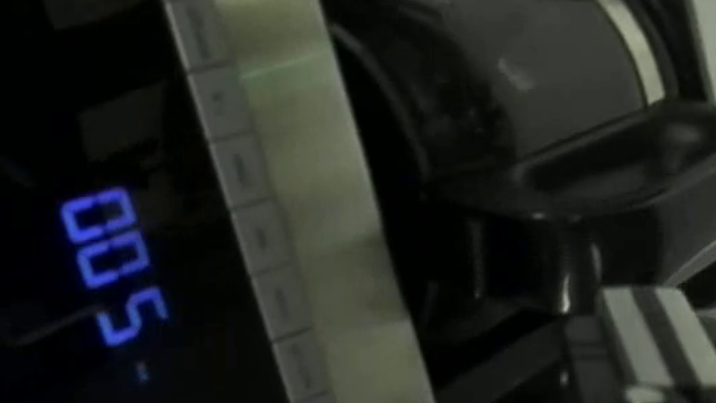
(1) camera to the surface at (623,18) distance pls
A) 62.1 cm
B) 34.3 cm
Solution: B
(2) camera to the surface at (295,309) distance pls
A) 43.5 cm
B) 23.4 cm
Solution: B
(3) camera to the surface at (673,371) distance pls
A) 13.6 cm
B) 21.4 cm
C) 8.6 cm
D) 33.9 cm
Solution: A
